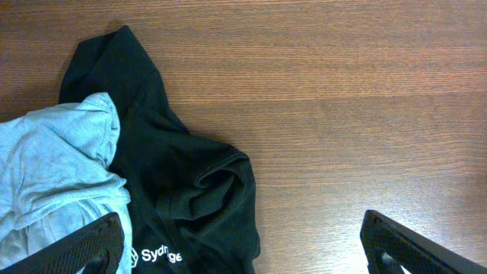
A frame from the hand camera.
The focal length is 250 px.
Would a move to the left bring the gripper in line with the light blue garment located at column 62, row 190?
Yes.

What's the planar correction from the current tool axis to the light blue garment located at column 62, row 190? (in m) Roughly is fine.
0.17 m to the left, 0.08 m down.

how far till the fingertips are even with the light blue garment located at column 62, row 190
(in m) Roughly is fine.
0.12 m.

